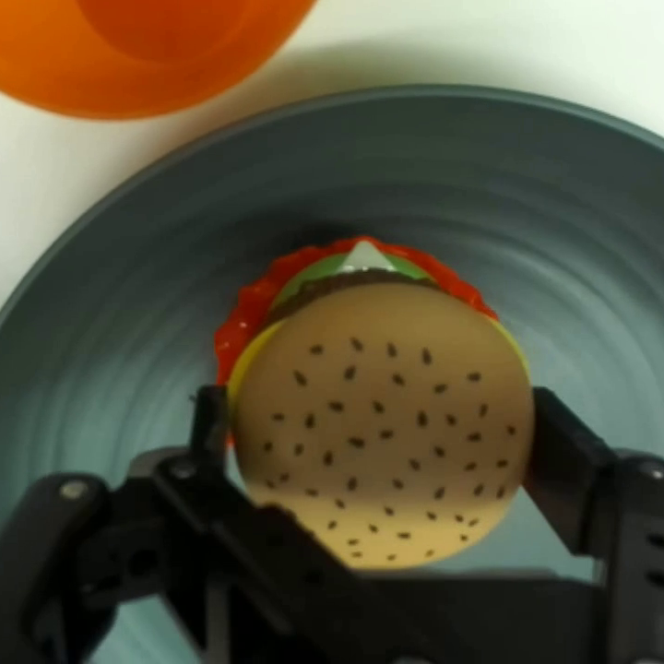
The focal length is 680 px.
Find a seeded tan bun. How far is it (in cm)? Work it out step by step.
Pixel: (382, 425)
Edges: (262, 332), (508, 504)
Size in the image = sqrt((508 - 262)**2 + (504 - 332)**2) = 300 px
Actual size ~ 6.4 cm
Distance = focal length * actual size / size in the image = 680 * 6.4 / 300 = 14.5 cm
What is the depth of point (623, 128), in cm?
15.1
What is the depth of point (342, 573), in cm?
8.8
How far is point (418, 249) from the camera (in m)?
0.18
